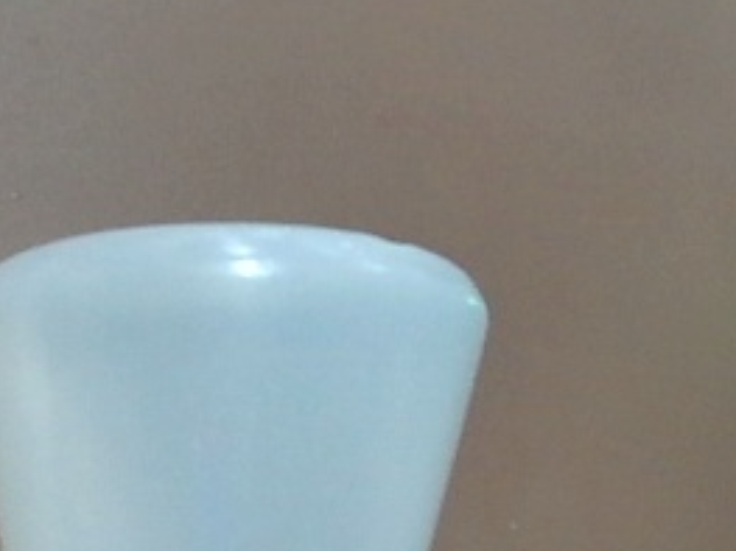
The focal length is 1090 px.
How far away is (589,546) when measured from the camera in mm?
394

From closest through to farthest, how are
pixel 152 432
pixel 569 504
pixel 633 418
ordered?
pixel 152 432, pixel 569 504, pixel 633 418

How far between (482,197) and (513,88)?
58mm

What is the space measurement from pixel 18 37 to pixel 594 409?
24.9 cm

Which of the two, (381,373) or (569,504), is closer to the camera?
(381,373)

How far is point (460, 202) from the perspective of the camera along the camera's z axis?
1.393 feet

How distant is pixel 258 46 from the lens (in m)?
0.41

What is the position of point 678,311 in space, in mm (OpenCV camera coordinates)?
(128, 16, 456)

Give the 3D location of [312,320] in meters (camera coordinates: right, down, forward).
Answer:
(-0.006, 0.005, 0.114)

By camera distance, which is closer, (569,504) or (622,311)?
(569,504)

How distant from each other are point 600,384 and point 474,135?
4.35 inches

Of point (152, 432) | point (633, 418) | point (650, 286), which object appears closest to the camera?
point (152, 432)

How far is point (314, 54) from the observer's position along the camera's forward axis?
419 mm

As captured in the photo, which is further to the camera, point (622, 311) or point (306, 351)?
point (622, 311)

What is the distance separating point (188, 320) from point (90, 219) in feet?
0.83

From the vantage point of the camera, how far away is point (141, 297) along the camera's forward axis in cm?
11.2

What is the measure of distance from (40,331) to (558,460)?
1.022 feet

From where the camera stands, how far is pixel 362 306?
117 mm

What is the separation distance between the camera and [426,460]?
0.12m

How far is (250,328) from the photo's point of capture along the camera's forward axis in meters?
0.11

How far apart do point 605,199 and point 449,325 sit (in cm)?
35.0

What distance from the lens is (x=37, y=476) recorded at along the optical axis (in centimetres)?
11.5

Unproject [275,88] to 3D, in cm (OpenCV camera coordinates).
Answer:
(-3.5, -6.9, 40.5)
